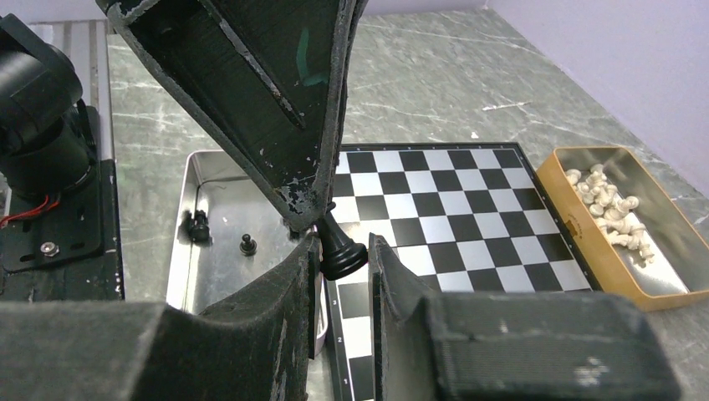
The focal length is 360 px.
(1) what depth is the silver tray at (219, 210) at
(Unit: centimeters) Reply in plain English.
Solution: Relative to the camera, the silver tray at (219, 210) sits at a depth of 36.6 cm.
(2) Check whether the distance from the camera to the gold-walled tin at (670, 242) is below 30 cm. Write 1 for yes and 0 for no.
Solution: 0
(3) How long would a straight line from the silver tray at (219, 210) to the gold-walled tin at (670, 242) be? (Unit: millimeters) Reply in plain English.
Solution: The silver tray at (219, 210) and the gold-walled tin at (670, 242) sit about 499 mm from each other.
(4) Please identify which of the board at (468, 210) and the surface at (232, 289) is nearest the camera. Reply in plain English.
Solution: Of the board at (468, 210) and the surface at (232, 289), the shallower in depth is the surface at (232, 289).
